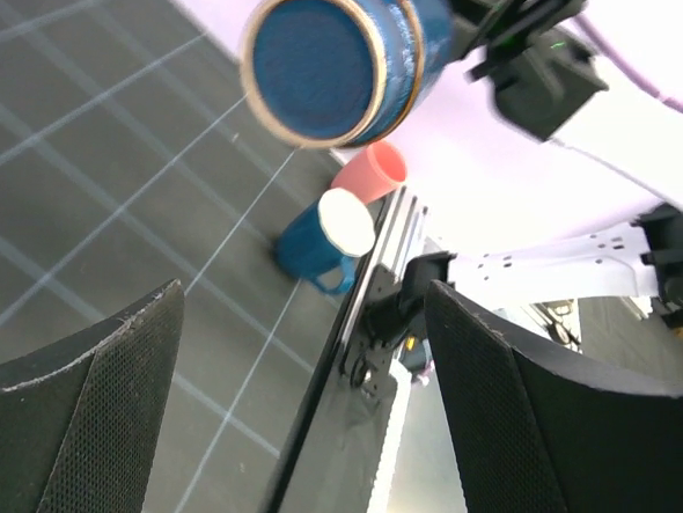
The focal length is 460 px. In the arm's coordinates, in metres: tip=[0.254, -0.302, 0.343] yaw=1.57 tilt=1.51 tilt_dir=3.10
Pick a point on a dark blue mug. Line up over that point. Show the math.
Dark blue mug: pixel (331, 234)
Going straight down, the gripper lands at: (79, 452)
Offset right in the image: about 0.177 m
Offset up in the image: about 0.221 m
Image right, in the arm's axes = (cos(yaw), sin(yaw)) = (cos(1.57), sin(1.57)) = (0.001, 1.000)
Image up, in the arm's axes = (-sin(yaw), cos(yaw)) = (-1.000, 0.001)
Move = offset right * image right + offset up * image up = 0.177 * (0.001, 1.000) + 0.221 * (-1.000, 0.001) = (-0.221, 0.177) m
Goal = tip + move = (0.254, -0.302) + (-0.221, 0.177) = (0.033, -0.125) m
Distance to move = sqrt((-0.221)^2 + 0.177^2) = 0.283 m
Lined up already (within 0.02 m)? 0.283 >= 0.02, so no
